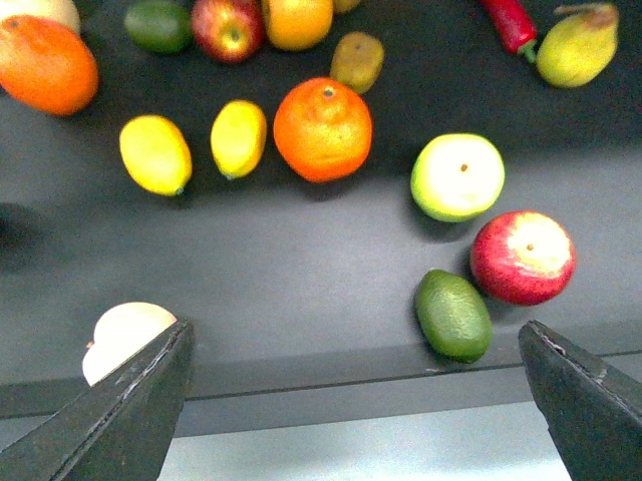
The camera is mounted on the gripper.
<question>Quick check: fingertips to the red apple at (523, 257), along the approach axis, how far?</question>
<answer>The red apple at (523, 257): 0.211 m.</answer>
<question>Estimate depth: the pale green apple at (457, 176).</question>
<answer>0.362 m.</answer>
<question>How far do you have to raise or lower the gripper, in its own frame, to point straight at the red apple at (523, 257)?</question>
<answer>For the arm to point straight at the red apple at (523, 257), its up/down shift in the tool frame is 0.107 m down.</answer>
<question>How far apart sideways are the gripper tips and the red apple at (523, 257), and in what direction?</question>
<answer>Something like 0.162 m to the right.</answer>
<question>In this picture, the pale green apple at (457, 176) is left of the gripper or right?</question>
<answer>I'd say right.</answer>
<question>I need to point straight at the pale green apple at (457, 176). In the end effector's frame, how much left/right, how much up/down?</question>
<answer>It's 0.115 m to the right and 0.058 m down in the gripper's frame.</answer>
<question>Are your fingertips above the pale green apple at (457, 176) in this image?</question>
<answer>No.</answer>
